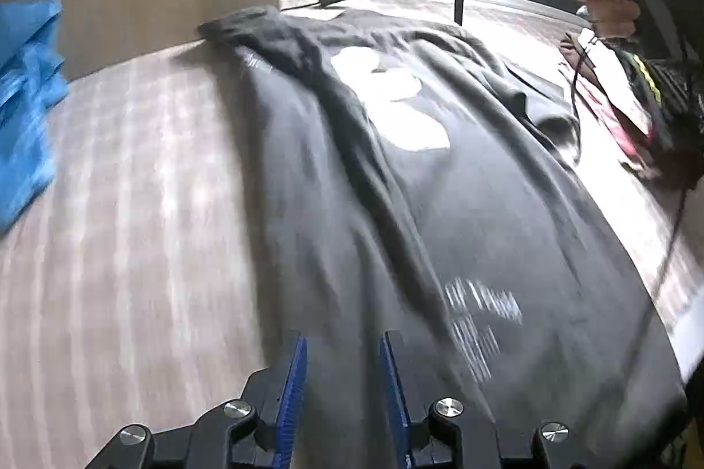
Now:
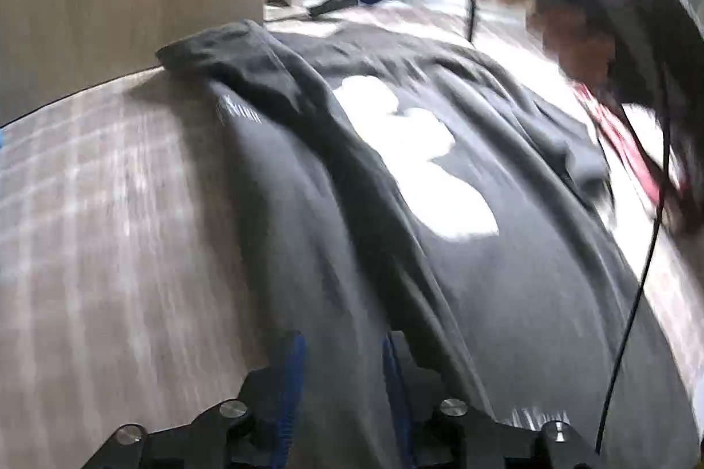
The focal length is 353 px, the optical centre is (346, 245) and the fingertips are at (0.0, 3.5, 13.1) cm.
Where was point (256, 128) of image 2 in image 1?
[269, 78]
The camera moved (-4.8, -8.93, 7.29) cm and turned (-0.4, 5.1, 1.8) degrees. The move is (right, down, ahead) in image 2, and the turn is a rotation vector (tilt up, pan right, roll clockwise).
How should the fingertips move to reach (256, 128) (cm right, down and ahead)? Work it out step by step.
In image 1: (269, 78)
Lens distortion: too large to triangulate
Estimated depth: about 24.4 cm
Right of the camera: about -6.6 cm
Down from the camera: about -8.6 cm
From the fingertips = (right, down, depth) - fingertips = (-6.6, -8.6, 24.4) - (0.0, 3.5, 13.1) = (-6.6, -12.1, 11.3) cm
Is that point where the fingertips would close? no
